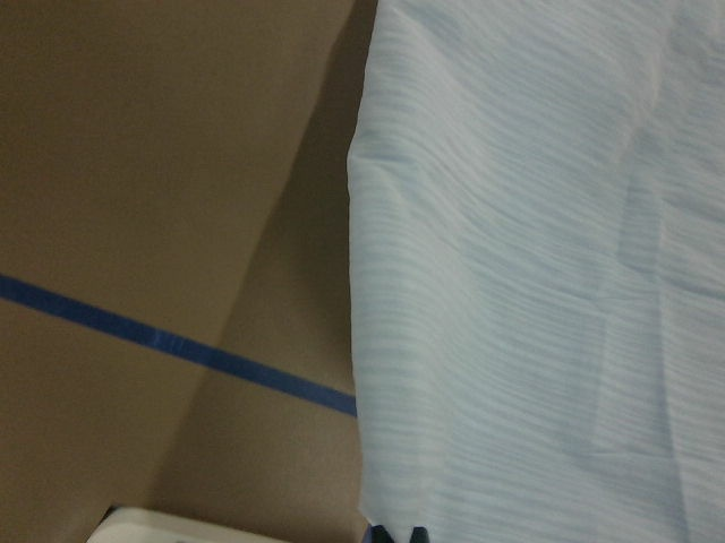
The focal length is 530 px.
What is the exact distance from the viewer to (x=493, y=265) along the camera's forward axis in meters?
0.245

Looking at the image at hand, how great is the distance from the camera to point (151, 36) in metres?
0.207

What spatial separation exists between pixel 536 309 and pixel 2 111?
0.789 feet

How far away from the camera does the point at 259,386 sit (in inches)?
9.26

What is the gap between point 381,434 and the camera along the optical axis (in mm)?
162

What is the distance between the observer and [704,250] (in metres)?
0.276

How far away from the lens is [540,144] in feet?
0.816

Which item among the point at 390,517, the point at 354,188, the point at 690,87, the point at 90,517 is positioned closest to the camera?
the point at 390,517

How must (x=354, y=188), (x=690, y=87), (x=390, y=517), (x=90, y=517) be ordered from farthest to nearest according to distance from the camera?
(x=690, y=87)
(x=90, y=517)
(x=354, y=188)
(x=390, y=517)

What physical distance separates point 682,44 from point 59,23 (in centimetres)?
28.1

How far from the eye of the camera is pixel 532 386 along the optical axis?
257 millimetres

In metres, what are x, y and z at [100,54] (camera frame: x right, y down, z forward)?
(-0.102, -0.086, 0.204)

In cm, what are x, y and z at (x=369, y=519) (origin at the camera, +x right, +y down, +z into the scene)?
(0.2, 7.4, 15.9)

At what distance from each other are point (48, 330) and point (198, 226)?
0.238 feet

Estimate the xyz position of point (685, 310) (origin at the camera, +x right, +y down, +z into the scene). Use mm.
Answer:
(170, 19, 276)

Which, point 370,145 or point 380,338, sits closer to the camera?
point 380,338

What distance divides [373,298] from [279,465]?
11.1cm

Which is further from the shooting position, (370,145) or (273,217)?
(273,217)

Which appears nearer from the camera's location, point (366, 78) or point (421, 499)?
point (421, 499)

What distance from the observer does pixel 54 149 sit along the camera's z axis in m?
0.205

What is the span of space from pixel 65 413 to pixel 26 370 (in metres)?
0.023

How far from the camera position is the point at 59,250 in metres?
0.210

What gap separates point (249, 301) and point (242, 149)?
0.065 metres
